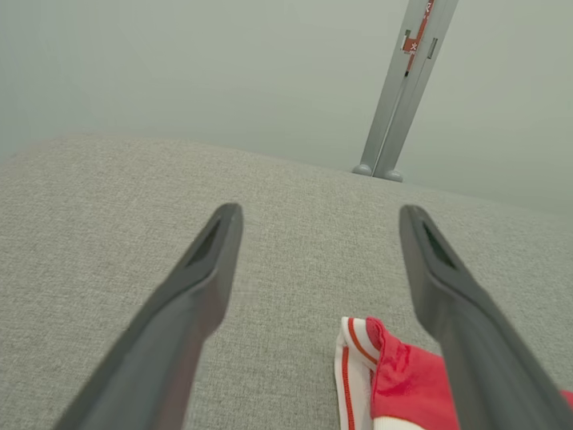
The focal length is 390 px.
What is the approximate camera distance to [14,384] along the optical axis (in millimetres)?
210

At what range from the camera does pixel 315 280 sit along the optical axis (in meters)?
0.298

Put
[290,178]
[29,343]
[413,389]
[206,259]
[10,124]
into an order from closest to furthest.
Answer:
[206,259]
[413,389]
[29,343]
[290,178]
[10,124]

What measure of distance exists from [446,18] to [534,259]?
0.456 metres

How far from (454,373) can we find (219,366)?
186mm

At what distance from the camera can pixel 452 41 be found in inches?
25.37

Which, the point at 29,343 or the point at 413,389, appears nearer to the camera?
the point at 413,389

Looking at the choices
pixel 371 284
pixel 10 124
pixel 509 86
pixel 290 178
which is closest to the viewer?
pixel 371 284

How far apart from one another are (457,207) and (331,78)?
1.223 ft

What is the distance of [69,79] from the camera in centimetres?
74.1

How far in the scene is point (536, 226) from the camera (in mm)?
441

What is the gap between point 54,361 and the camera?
0.223 metres

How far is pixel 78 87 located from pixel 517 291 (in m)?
0.793

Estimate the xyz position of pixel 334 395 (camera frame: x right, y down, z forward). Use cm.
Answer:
(2.9, 10.5, 23.0)

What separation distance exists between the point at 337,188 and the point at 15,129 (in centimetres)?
73.1

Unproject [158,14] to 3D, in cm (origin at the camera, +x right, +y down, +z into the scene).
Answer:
(-22.2, -34.6, 66.6)

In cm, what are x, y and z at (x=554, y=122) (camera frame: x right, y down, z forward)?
(51.3, -17.6, 70.3)

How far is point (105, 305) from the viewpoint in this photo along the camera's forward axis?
25.5 cm

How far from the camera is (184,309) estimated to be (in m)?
0.077

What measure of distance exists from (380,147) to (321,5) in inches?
11.30

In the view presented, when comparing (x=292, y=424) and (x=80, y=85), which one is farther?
(x=80, y=85)

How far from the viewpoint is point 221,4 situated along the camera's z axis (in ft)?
2.130

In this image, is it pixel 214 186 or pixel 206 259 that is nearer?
pixel 206 259
